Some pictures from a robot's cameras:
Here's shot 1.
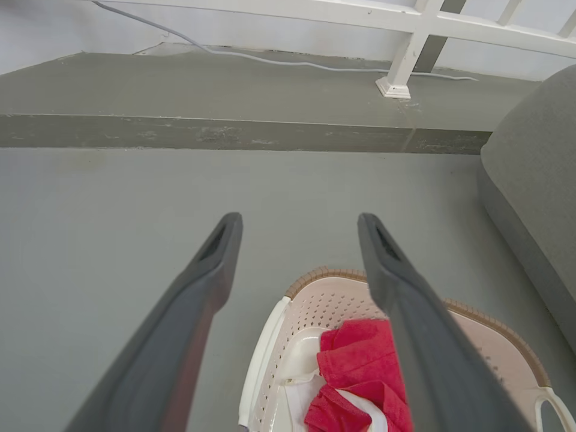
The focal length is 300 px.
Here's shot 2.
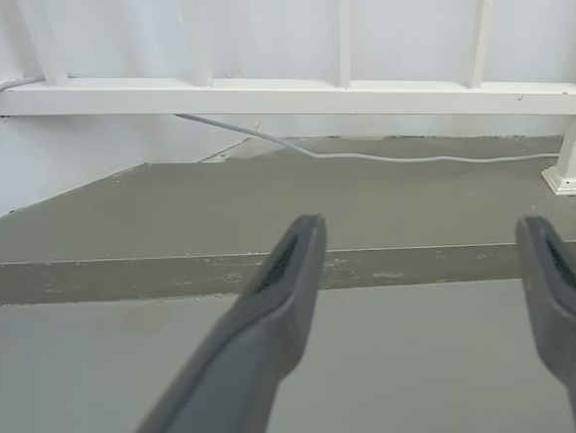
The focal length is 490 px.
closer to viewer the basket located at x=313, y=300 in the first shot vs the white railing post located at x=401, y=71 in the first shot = basket
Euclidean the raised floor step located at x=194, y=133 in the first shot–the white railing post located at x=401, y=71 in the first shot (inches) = 19.4
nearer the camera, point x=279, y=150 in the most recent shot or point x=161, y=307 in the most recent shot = point x=161, y=307 in the most recent shot
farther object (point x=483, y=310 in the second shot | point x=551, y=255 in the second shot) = point x=483, y=310 in the second shot
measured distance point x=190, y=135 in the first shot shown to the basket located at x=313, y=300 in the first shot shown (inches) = 16.2
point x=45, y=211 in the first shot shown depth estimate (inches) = 18.7
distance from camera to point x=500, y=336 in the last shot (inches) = 24.5
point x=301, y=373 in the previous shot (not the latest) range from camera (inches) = 14.9
